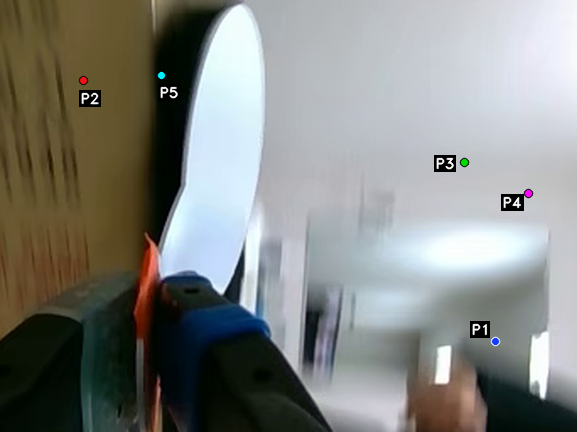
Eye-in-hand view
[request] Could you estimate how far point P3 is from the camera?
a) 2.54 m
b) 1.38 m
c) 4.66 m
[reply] a
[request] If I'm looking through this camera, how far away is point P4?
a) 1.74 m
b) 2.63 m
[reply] b
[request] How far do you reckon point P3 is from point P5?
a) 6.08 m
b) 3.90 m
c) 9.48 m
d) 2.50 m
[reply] d
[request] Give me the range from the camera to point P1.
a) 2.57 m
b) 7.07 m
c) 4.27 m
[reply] a
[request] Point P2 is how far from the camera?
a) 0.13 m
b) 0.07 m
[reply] a
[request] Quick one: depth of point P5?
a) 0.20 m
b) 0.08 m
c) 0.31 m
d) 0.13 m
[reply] d
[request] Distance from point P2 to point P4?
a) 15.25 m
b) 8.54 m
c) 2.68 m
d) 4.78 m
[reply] c
